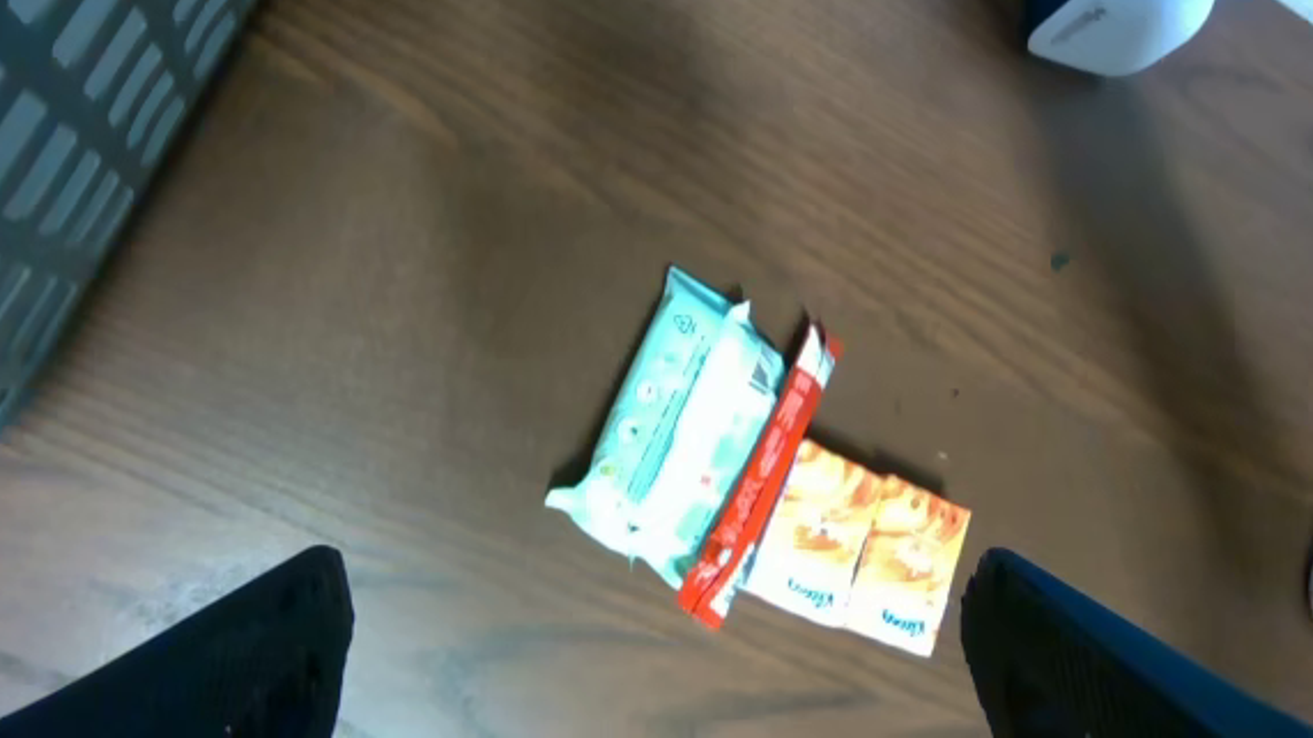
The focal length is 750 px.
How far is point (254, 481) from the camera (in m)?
0.300
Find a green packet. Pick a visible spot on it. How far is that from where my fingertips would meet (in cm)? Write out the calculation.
Where the fingertips would meet: at (644, 589), depth: about 9.5 cm
Green packet: at (700, 391), depth: about 33.9 cm
Forward = object depth - fingertip depth = 33.9 - 9.5 = 24.4 cm
Right of the fingertips: about 2.3 cm
Down from the fingertips: about -0.4 cm
Straight-line distance = sqrt(forward^2 + right^2 + down^2) = sqrt(24.4^2 + 2.3^2 + (-0.4)^2) = 24.5 cm
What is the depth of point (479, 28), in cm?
34.9
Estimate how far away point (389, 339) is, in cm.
32.2
